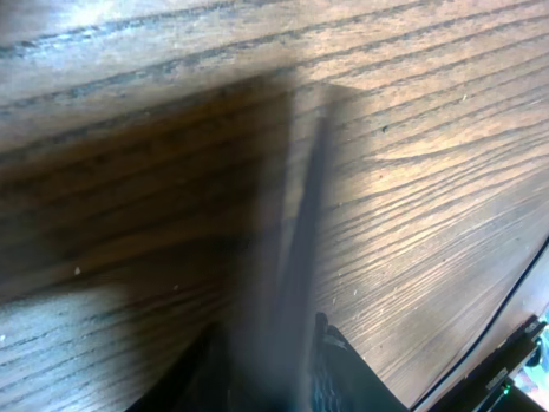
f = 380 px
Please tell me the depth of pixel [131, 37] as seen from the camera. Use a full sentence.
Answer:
The distance between the camera and pixel [131, 37] comes out to 2.6 inches.
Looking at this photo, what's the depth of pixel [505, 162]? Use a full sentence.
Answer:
In camera coordinates, pixel [505, 162] has a depth of 7.6 inches.
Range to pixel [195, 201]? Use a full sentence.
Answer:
The depth of pixel [195, 201] is 3.6 inches.
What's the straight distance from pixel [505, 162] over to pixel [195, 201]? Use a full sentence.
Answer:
As the crow flies, pixel [505, 162] to pixel [195, 201] is 6.7 inches.
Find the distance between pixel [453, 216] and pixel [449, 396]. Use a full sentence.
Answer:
A string stretched from pixel [453, 216] to pixel [449, 396] would measure 13.6 inches.
